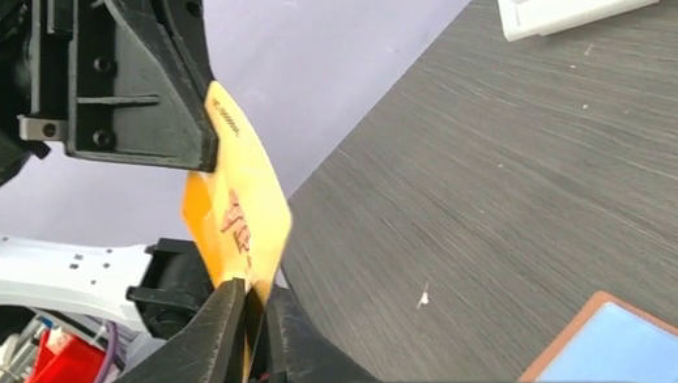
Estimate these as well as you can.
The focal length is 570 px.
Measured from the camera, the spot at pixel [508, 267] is 407 mm away.
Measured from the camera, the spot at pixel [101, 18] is 219 mm away.
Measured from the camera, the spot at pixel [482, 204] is 466 mm away.
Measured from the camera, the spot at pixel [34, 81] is 227 mm away.
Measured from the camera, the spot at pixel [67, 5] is 218 mm away.
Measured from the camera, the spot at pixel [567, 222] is 397 mm away.
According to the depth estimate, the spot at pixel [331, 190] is 664 mm from the camera.
